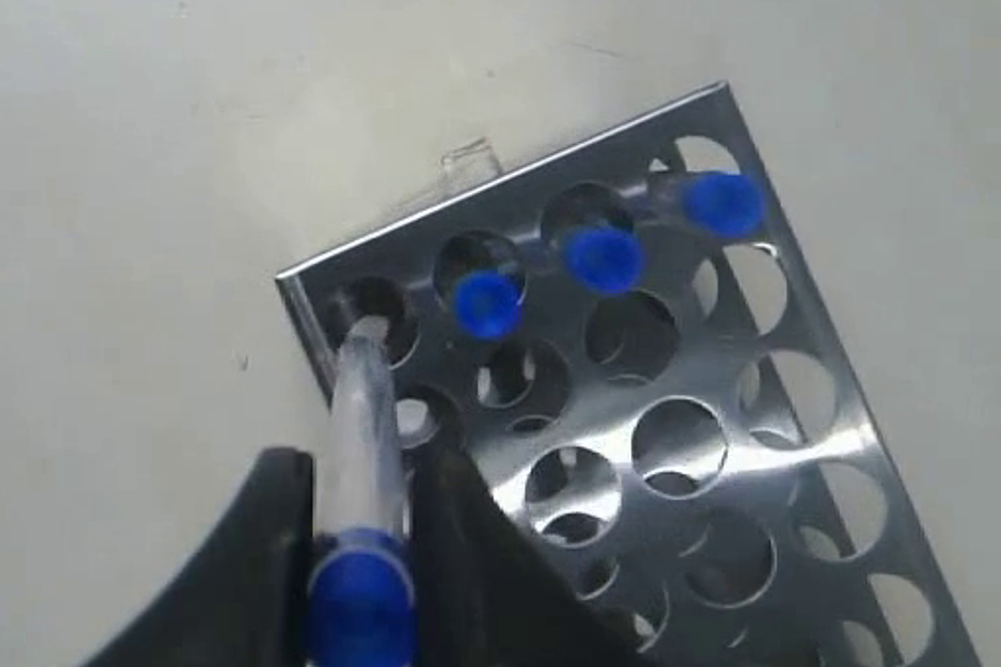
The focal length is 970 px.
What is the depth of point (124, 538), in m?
0.29
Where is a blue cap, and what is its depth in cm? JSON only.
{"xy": [722, 203], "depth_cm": 17.9}
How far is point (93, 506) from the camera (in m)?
0.29
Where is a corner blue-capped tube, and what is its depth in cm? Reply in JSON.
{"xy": [360, 601], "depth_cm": 9.9}
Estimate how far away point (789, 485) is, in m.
0.22
